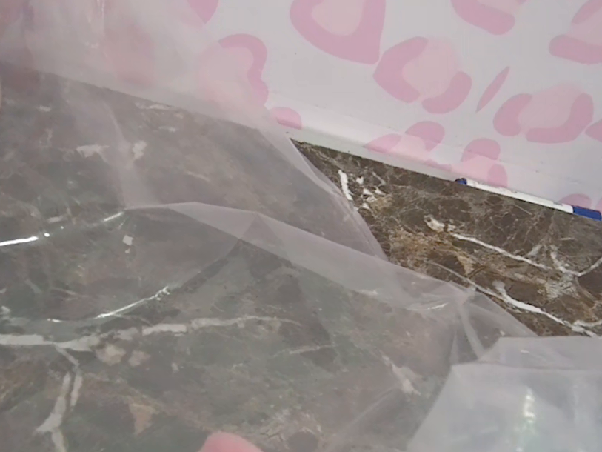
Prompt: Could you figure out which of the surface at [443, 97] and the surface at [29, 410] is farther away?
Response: the surface at [443, 97]

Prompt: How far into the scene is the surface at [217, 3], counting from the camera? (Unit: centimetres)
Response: 35.8 cm

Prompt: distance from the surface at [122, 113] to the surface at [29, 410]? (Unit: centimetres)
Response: 20.1 cm

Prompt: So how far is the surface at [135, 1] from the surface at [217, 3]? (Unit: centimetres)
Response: 5.5 cm

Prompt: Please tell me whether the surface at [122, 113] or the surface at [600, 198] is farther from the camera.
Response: the surface at [600, 198]

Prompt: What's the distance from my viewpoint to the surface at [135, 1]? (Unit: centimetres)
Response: 35.4 cm

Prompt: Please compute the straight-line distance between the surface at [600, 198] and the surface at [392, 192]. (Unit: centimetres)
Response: 23.0 cm

